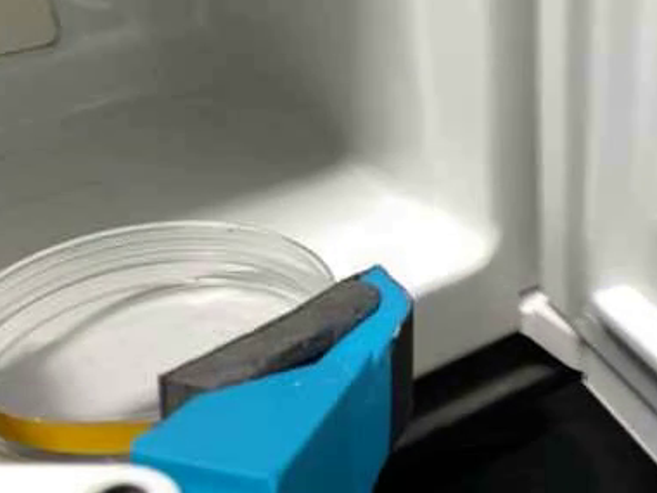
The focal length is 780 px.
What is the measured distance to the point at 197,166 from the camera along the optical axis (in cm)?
35.7

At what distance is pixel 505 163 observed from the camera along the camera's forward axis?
23.1cm

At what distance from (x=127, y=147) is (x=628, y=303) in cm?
27.1

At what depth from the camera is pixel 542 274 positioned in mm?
245

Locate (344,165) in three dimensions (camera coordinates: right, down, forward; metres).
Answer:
(0.007, -0.035, 0.329)

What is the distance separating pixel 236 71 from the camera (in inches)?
17.15

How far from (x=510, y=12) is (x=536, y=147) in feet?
0.127

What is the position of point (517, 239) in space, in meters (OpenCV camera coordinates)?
(0.060, -0.002, 0.245)

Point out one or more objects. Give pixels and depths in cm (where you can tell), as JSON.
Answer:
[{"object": "white chamber floor", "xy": [256, 158], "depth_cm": 35.8}, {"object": "yellow band", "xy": [51, 431]}, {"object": "petri dish", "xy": [128, 324]}]

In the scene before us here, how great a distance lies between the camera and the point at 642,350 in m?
0.180

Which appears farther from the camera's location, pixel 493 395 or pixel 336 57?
pixel 336 57

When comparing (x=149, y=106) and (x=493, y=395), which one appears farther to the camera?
(x=149, y=106)

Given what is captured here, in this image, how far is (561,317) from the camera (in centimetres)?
24.8

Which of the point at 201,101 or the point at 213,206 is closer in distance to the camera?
the point at 213,206

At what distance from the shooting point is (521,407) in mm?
262

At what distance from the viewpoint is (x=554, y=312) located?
25.0cm

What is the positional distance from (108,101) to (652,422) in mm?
336
